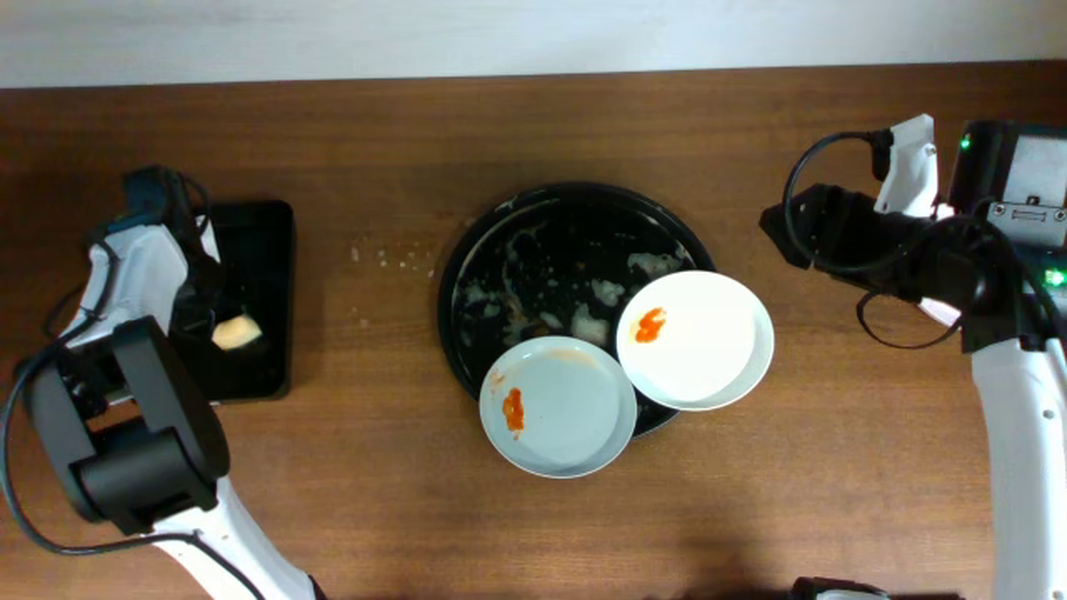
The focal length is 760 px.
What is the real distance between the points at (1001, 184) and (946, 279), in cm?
7.0
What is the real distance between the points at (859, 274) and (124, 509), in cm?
56.4
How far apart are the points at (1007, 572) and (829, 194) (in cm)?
28.9
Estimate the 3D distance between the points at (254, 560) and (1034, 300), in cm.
57.3
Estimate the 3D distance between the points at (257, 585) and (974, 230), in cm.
60.1
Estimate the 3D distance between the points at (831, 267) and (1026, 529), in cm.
22.9
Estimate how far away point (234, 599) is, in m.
0.612
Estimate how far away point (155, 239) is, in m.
0.648
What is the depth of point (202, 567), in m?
0.580
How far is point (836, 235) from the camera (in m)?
0.576
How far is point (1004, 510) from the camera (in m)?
0.431
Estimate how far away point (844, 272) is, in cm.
58.7
